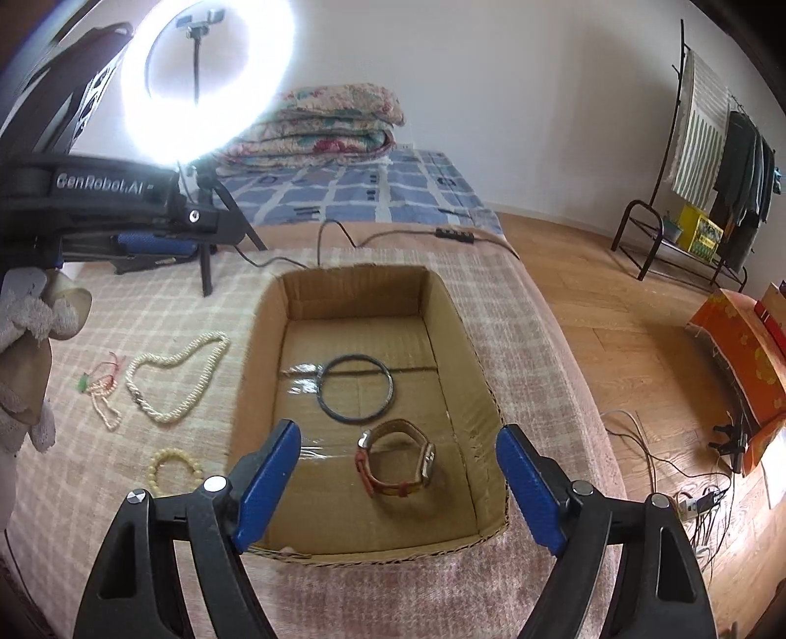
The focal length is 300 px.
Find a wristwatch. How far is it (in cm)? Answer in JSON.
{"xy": [402, 489], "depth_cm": 18.6}
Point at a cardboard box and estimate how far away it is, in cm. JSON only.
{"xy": [397, 316], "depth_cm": 34.2}
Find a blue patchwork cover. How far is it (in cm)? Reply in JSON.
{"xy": [418, 187], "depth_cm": 80.0}
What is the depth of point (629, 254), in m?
1.40
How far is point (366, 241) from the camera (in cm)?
48.4
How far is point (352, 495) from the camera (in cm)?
20.1
